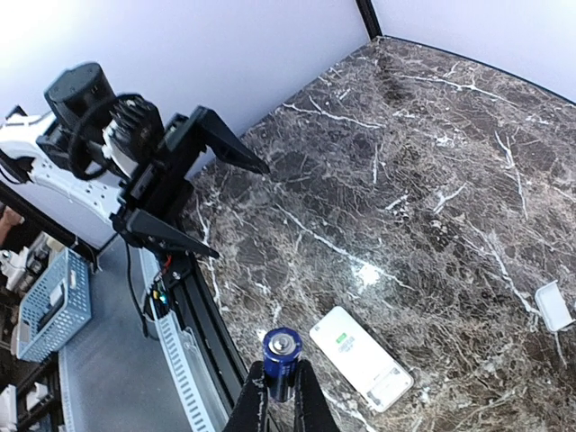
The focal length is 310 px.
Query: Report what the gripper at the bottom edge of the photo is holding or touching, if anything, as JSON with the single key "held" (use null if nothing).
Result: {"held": "blue cylindrical object, likely a battery"}
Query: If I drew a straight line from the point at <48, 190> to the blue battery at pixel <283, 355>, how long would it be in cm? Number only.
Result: 76.8
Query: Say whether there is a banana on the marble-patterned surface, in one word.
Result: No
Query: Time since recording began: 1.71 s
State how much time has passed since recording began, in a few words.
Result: 1.71 s
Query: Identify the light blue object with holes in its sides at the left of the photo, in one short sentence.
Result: It is a plastic basket.
